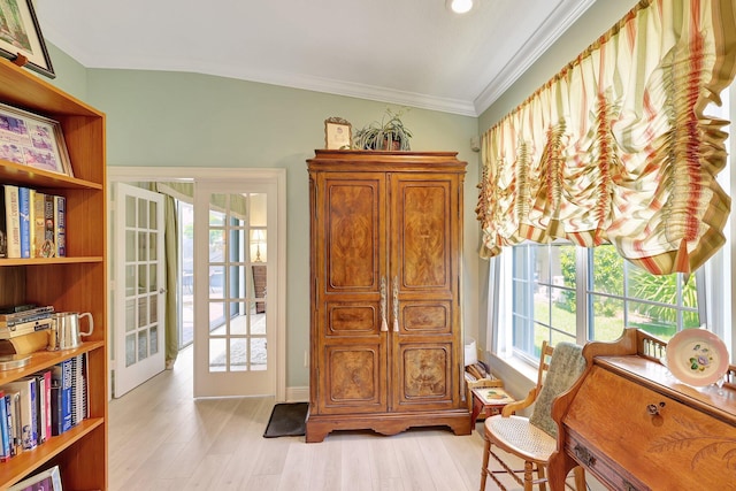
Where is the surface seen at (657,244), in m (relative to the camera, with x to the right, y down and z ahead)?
(1.05, 0.00, 1.22)

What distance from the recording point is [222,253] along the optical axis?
3.08 m

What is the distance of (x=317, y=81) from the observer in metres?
3.00

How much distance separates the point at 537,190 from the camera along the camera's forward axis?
1928 mm

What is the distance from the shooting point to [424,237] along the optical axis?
2.39m

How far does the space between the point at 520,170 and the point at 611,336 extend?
1084 mm

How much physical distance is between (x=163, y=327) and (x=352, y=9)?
3655 mm

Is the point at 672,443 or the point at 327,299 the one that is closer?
the point at 672,443

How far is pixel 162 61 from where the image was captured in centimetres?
290

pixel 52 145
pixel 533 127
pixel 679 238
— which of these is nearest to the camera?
pixel 679 238

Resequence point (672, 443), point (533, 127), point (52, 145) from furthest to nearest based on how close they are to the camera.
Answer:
point (533, 127)
point (52, 145)
point (672, 443)

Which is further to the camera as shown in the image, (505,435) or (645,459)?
(505,435)

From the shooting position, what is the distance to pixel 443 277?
7.92 ft

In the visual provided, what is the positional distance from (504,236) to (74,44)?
3.70m

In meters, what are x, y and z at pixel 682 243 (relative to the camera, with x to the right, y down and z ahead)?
(1.06, -0.01, 1.13)

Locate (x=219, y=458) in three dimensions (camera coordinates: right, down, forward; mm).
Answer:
(-972, 1388, 2184)

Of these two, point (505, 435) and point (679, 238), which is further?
point (505, 435)

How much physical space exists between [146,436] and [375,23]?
3277 millimetres

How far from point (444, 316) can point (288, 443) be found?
141 centimetres

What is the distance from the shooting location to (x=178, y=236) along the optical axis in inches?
178

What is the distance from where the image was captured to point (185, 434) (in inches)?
97.2

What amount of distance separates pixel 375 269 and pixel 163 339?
2.84 metres

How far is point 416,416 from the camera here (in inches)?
94.2
